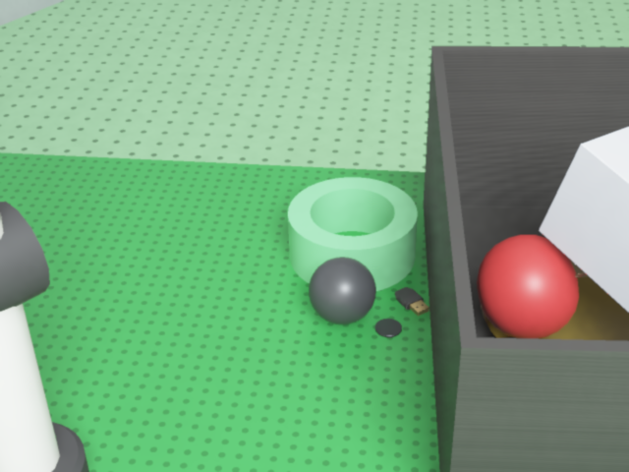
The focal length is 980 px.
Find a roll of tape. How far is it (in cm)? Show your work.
Position in the image: (354, 214)
Edge pixels: (289, 230), (416, 236)
Span in pixels = √((416 − 289)² + (236 − 230)²) = 127 px
Real span ≈ 11.1 cm
Depth = focal length × real span ÷ span in pixels = 980 × 11.1 ÷ 127 = 85.7 cm
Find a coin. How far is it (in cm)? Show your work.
Position in the image: (388, 327)
Edge pixels: (374, 327), (401, 327)
Span in pixels = 401 − 374 = 27 px
Real span ≈ 2.2 cm
Depth = focal length × real span ÷ span in pixels = 980 × 2.2 ÷ 27 = 79.9 cm
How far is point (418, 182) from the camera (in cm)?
100.8
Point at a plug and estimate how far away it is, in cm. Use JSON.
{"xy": [411, 301], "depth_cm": 84.1}
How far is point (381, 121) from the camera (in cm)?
269.3
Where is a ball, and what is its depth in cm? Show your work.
Position in the image: (342, 290)
Edge pixels: (342, 257), (342, 324)
Span in pixels = 324 − 257 = 67 px
Real span ≈ 5.5 cm
Depth = focal length × real span ÷ span in pixels = 980 × 5.5 ÷ 67 = 80.4 cm
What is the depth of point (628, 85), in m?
0.878
